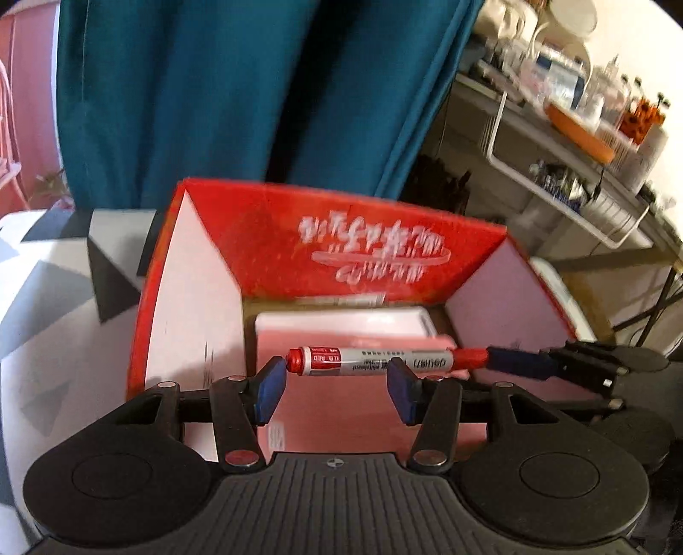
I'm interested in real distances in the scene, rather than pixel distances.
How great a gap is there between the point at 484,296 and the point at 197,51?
363 mm

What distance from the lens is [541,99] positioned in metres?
0.457

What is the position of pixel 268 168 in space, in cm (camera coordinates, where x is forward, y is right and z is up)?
(36.6, -8.2, 14.7)

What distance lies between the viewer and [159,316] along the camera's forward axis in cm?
13.1

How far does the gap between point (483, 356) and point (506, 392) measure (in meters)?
0.124

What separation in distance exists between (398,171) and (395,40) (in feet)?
0.757

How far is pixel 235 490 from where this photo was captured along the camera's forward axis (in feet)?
0.162

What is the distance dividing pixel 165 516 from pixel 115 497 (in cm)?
1.2

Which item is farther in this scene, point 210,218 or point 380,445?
point 210,218

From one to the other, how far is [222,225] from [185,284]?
0.069 m

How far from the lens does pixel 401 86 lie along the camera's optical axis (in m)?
0.294

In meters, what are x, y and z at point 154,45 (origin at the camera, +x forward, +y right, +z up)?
(0.186, -0.160, 0.216)

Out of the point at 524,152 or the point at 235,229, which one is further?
the point at 524,152

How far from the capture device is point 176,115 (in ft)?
0.835

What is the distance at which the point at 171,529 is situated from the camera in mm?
36

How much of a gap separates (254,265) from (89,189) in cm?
26.5

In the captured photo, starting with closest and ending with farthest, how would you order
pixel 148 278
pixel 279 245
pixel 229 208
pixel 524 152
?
1. pixel 148 278
2. pixel 229 208
3. pixel 279 245
4. pixel 524 152

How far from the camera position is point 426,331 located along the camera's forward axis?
1.022ft

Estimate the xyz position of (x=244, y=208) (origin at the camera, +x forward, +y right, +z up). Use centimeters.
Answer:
(21.7, -6.5, 5.7)

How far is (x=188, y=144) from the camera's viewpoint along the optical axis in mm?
286

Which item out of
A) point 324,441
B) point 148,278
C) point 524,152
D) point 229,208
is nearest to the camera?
point 148,278

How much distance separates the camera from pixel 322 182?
38.2 centimetres
